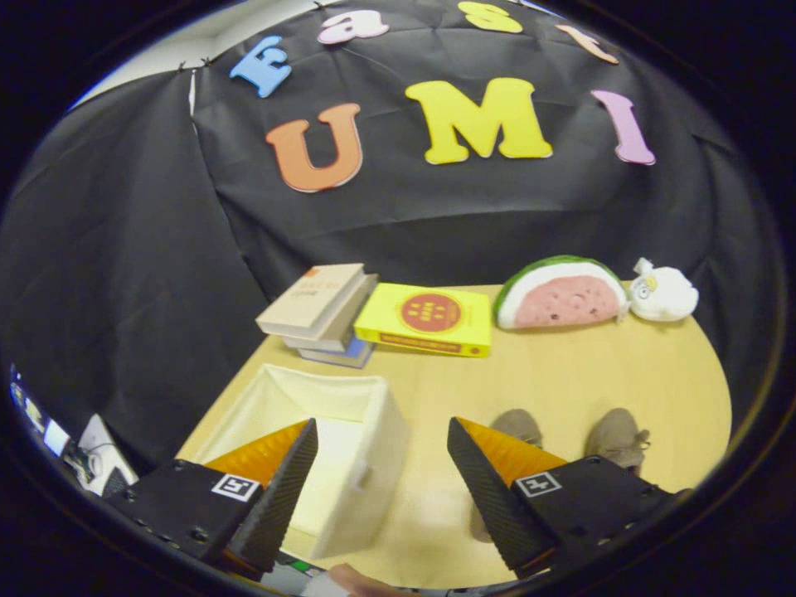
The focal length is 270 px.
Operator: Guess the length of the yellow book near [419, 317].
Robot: Looks like 27.2 cm.
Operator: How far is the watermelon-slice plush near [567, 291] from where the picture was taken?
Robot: The camera is 44.2 cm from the watermelon-slice plush near [567, 291].
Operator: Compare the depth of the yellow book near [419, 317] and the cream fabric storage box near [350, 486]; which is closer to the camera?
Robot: the cream fabric storage box
